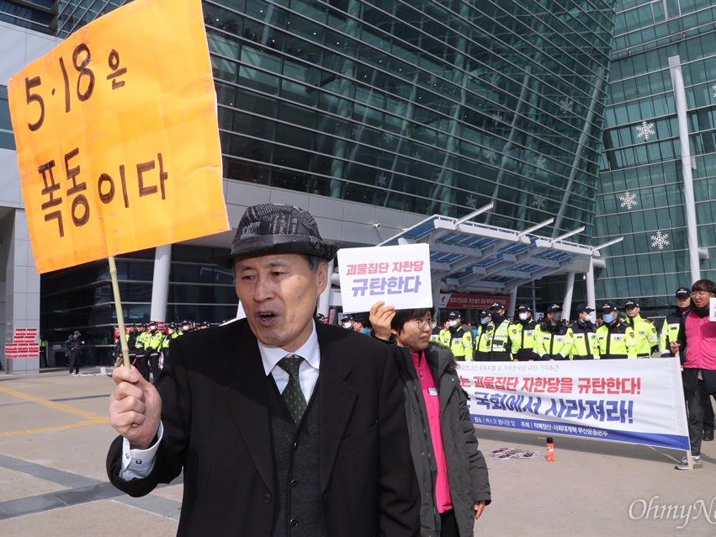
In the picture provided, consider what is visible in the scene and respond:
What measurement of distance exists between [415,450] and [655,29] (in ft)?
180

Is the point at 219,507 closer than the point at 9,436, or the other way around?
the point at 219,507

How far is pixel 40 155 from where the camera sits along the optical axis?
231cm

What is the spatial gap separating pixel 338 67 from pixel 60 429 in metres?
22.4

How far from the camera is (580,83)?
43734 millimetres

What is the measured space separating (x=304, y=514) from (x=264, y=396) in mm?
375

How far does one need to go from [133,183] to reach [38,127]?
592mm

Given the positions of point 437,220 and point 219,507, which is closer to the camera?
point 219,507

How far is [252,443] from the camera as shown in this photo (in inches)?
69.8

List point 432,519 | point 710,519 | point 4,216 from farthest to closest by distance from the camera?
point 4,216 → point 710,519 → point 432,519

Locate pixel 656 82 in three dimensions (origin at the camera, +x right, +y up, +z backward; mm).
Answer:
(24101, 15040, -47984)

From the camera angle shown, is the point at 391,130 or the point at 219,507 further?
the point at 391,130

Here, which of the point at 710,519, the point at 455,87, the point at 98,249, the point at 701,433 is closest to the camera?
the point at 98,249

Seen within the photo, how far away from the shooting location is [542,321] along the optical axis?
1362 centimetres

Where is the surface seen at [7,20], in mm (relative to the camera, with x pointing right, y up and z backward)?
(-28613, 20207, -47843)

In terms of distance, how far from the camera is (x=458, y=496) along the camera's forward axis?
10.7ft

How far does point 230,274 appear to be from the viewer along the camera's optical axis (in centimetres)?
3229

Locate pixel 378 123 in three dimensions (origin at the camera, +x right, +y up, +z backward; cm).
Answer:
(103, 745, -3033)

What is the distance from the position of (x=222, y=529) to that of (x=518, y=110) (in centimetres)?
3924

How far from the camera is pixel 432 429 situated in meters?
3.46

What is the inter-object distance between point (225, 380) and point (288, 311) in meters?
0.30

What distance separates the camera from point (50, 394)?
55.1 ft

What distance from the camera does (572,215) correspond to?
148ft
